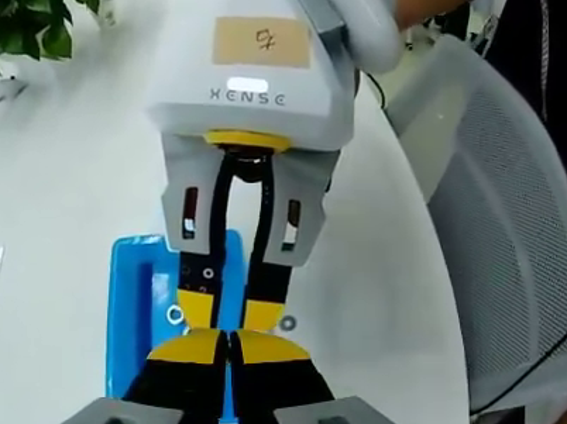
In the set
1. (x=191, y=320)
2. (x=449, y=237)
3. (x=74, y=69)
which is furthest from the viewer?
(x=74, y=69)

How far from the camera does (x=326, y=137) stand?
8.3 cm

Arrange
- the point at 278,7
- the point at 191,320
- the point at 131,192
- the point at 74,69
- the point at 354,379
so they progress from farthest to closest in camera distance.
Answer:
the point at 74,69
the point at 131,192
the point at 354,379
the point at 191,320
the point at 278,7

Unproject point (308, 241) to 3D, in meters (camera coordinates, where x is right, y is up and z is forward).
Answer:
(0.013, -0.015, 0.149)

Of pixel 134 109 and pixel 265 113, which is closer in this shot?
pixel 265 113

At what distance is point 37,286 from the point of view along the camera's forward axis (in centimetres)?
25.9

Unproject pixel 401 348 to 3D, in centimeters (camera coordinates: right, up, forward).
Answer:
(12.6, -13.8, 26.6)

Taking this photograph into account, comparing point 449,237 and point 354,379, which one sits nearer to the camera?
point 354,379

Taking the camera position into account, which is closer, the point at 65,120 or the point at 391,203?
the point at 391,203

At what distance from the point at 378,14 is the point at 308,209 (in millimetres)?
96

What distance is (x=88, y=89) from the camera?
428mm

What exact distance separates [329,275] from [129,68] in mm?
496

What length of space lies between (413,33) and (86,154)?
8.427 ft

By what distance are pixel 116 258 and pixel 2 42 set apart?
17.60 inches

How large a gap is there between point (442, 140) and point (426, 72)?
0.095 meters

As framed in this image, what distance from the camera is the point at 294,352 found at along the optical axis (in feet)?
0.291

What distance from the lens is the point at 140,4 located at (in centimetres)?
61.7

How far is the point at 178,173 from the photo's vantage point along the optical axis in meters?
0.138

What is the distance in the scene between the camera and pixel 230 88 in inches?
2.71

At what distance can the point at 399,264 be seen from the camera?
0.309m

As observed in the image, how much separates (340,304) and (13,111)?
27.26 inches

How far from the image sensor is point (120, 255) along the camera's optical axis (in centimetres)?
24.5

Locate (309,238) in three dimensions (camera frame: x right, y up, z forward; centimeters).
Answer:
(1.3, -1.3, 14.9)
